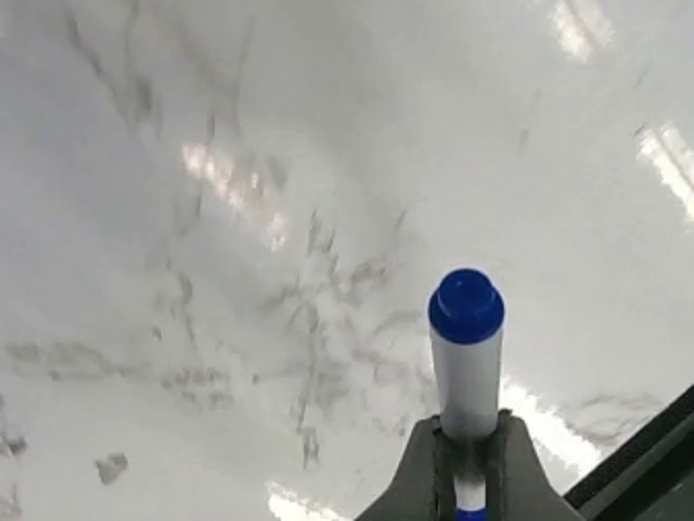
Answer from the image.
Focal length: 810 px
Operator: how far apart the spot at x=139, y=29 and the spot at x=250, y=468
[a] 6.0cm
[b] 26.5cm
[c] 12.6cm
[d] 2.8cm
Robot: [c]
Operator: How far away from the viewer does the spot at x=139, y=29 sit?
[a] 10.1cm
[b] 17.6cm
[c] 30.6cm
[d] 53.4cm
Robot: [b]
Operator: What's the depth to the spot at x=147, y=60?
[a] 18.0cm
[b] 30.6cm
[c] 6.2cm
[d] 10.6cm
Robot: [a]
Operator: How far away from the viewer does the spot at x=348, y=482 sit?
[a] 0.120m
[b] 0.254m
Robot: [b]
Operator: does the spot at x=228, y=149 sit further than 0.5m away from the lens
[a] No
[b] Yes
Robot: [a]
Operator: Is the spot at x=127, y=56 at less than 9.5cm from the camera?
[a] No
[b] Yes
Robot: [a]
